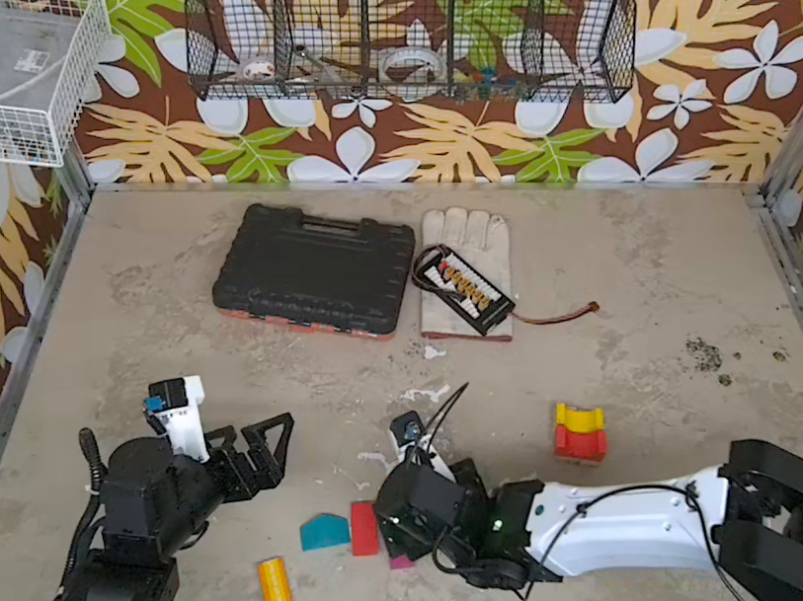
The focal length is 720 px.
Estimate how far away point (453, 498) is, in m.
0.67
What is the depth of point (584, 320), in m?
1.07
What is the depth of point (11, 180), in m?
1.06
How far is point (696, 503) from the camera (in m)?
0.50
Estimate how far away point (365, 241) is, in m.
1.09
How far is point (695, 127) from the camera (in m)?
1.17
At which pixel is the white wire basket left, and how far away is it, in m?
(4, 67), 0.873 m
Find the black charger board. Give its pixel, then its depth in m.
(466, 291), 1.056 m
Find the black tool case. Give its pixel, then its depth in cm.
(342, 279), 105.9 cm
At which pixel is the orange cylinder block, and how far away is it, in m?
(273, 575), 0.830 m
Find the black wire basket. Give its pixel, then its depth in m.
(282, 18), 0.978 m
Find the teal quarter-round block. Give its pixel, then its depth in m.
(316, 533), 0.864 m
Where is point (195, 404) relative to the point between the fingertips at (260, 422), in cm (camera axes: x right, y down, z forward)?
-5.3, -3.8, -8.3
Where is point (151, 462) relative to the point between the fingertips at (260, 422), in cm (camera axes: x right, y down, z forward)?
-6.4, -0.6, -18.6
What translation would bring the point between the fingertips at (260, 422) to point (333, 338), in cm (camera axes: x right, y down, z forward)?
6.9, -7.8, 18.8
